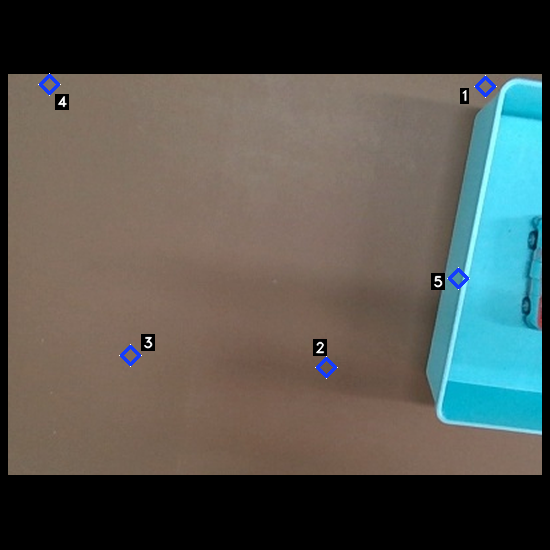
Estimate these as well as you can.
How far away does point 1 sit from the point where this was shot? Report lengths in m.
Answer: 0.535
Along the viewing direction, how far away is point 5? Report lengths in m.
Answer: 0.486
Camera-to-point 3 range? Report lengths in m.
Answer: 0.612
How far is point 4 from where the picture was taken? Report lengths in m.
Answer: 0.573
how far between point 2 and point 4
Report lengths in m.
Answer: 0.429
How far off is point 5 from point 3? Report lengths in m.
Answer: 0.379
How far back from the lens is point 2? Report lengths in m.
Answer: 0.595
